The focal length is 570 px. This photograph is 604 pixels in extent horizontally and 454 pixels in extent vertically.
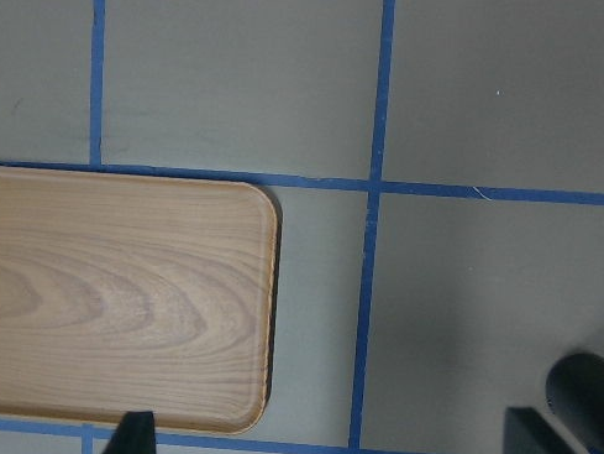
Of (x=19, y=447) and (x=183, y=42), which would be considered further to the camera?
(x=19, y=447)

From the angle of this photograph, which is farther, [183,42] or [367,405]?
[367,405]

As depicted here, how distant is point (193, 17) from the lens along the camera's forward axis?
478mm

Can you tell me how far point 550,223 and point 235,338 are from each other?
11.39 inches

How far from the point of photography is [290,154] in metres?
0.491

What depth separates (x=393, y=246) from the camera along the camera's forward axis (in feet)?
1.638

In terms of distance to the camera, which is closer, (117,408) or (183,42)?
(183,42)

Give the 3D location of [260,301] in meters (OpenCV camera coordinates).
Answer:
(-0.037, 0.065, 0.504)

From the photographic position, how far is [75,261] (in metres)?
0.500

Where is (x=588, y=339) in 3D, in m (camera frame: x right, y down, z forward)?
(0.249, 0.098, 0.509)

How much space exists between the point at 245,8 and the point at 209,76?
0.209ft

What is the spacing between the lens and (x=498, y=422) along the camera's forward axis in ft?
1.697

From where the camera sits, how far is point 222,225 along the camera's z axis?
1.629ft

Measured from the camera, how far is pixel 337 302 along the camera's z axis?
50.5 centimetres

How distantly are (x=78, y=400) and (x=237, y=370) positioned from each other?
0.487 ft

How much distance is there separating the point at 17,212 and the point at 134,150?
118 millimetres

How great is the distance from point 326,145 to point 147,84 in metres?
0.162

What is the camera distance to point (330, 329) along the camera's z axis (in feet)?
1.665

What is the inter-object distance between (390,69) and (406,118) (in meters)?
0.042

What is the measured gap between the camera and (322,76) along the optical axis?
1.586 feet

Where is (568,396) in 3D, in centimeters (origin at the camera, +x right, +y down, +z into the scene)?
(21.4, 13.6, 47.0)
